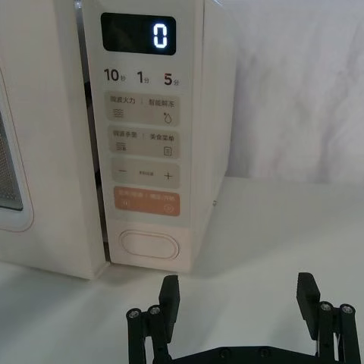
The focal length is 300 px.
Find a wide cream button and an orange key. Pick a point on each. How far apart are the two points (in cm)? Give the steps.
Wide cream button: at (149, 244), depth ≈ 27.7 cm
Orange key: at (147, 200), depth ≈ 25.6 cm
Gap in the image plane ≈ 4.2 cm
Depth gap = 27.7 − 25.6 = 2.1 cm
Distance = √(gap in the image plane² + depth gap²) = √(4.2² + 2.1²) = 4.7 cm
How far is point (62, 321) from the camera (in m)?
0.243
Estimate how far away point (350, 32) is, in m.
0.499
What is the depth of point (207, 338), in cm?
24.0
